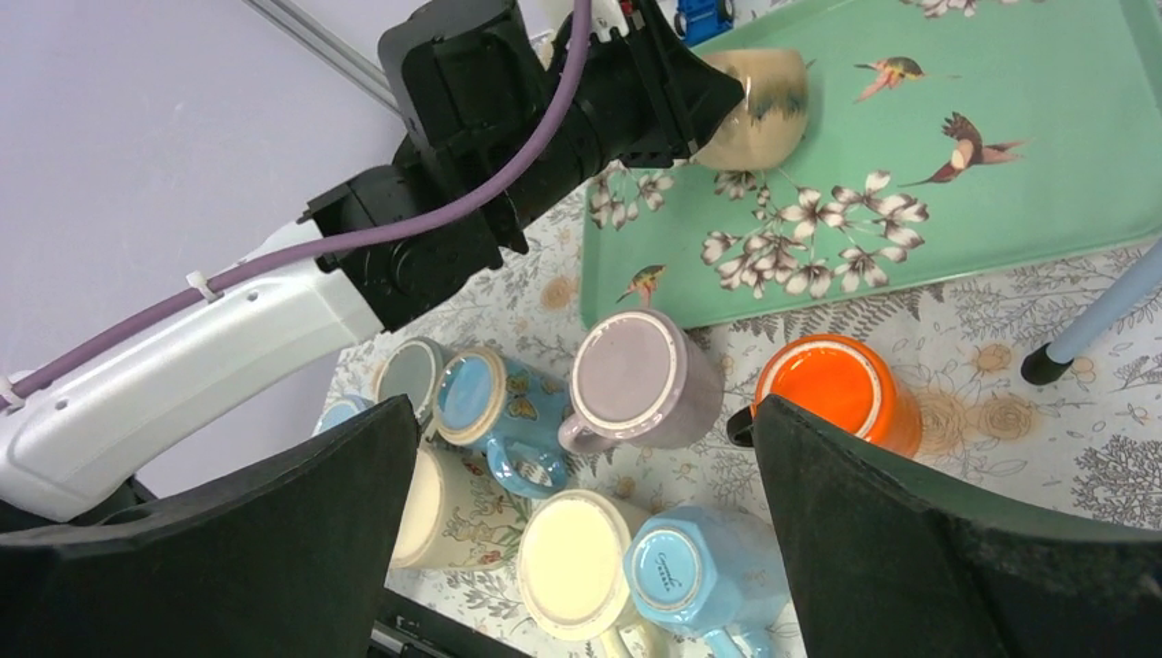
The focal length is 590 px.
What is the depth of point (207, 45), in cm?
74.4
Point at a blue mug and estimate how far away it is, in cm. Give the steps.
Position in the image: (502, 410)
Edges: (488, 465), (531, 367)
Apparent size = √((531 − 488)² + (465 − 367)²) = 107 px
Physical size ≈ 8.8 cm
Depth = focal length × physical size / apparent size = 590 × 8.8 / 107 = 48.5 cm
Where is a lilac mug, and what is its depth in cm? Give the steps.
Position in the image: (647, 380)
Edges: (634, 309), (642, 446)
Apparent size = √((642 − 634)² + (446 − 309)²) = 137 px
Physical size ≈ 10.3 cm
Depth = focal length × physical size / apparent size = 590 × 10.3 / 137 = 44.4 cm
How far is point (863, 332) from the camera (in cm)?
43.4
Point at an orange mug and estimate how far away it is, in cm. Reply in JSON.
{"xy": [825, 373], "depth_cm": 35.8}
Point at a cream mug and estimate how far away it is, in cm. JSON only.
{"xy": [583, 524], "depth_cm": 41.8}
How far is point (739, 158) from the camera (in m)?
0.48
